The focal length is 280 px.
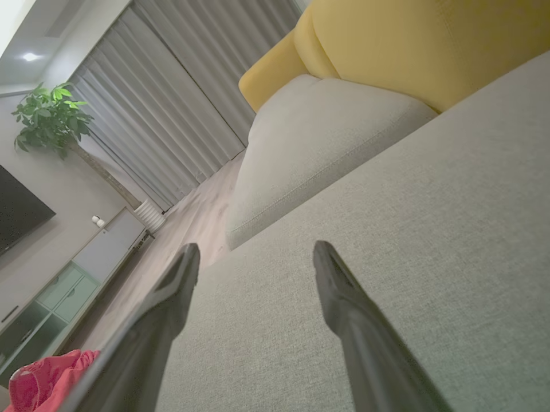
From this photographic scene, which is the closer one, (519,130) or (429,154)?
(519,130)

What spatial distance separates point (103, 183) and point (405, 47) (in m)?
3.785

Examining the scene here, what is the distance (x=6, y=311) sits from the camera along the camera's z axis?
1.842 meters

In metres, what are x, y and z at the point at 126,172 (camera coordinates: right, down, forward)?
(-2.162, -0.490, 3.979)

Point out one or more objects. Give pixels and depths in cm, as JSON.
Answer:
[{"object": "garment", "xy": [52, 377], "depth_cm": 42.3}]

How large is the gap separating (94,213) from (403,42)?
3429 mm

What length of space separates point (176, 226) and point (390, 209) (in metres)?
2.914

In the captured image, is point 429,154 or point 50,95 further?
point 50,95

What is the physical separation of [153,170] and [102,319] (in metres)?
2.448

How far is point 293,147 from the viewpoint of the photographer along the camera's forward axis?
2.586 ft

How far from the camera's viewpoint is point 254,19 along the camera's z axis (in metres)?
3.325

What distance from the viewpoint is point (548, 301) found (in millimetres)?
157

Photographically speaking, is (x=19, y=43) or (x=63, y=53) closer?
(x=19, y=43)

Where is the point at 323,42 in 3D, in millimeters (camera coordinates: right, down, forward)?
(221, -761, 1385)

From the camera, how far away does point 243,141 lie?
3878mm

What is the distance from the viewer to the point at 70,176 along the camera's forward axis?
3071mm

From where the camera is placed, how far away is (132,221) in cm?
301.1

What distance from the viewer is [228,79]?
3.565m
